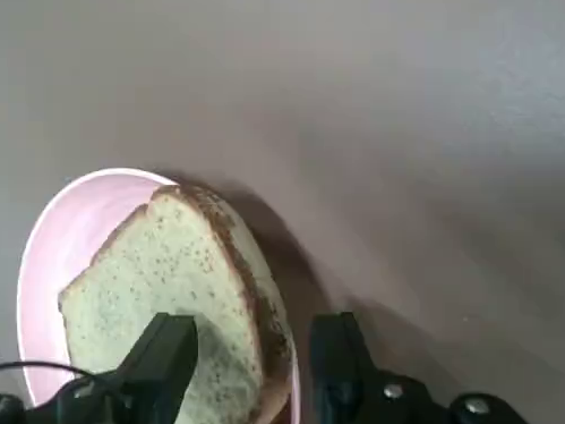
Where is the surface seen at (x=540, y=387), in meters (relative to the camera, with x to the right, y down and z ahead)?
(0.097, 0.066, 0.165)

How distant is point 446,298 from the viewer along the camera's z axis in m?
0.178

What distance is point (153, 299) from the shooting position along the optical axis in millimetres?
189

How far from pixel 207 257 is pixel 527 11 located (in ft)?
0.486

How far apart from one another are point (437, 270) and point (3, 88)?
31.9cm

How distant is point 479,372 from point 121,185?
189 mm

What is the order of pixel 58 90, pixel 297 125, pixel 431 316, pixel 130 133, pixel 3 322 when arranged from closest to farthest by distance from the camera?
pixel 431 316 → pixel 297 125 → pixel 130 133 → pixel 58 90 → pixel 3 322

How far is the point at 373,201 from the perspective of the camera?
189 millimetres

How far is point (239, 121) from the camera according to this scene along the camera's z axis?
218 mm

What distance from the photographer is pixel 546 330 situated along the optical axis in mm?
162

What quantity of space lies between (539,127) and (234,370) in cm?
14.2

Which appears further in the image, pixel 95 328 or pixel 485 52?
pixel 95 328

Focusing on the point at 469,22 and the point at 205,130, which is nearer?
the point at 469,22

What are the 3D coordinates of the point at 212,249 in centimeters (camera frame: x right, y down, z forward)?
(-2.7, 1.4, 16.7)

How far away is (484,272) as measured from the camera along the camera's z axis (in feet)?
0.559

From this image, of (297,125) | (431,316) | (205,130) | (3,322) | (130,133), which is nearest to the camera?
(431,316)

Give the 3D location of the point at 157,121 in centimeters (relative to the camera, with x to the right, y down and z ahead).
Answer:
(-7.0, -5.1, 24.4)

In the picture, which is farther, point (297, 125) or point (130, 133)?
point (130, 133)

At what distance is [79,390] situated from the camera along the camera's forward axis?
4.00 inches

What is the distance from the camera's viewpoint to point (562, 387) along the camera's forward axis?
0.529 feet

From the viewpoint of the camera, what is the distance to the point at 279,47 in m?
0.204

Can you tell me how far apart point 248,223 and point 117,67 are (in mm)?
127

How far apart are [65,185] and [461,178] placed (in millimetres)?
245
